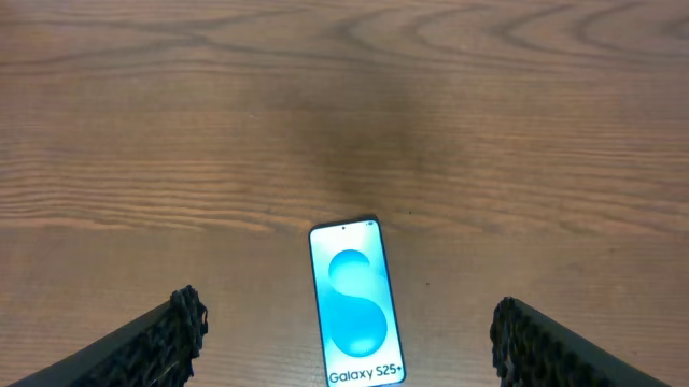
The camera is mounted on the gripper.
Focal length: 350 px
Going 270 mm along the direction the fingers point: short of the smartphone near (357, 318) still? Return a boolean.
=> False
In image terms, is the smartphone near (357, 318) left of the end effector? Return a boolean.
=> False
